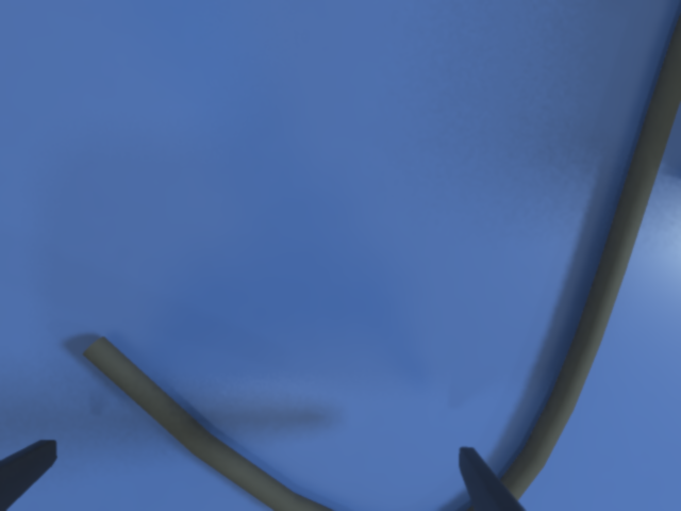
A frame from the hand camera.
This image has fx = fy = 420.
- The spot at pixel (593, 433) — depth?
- It's about 0.112m away.
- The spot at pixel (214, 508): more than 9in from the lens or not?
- no
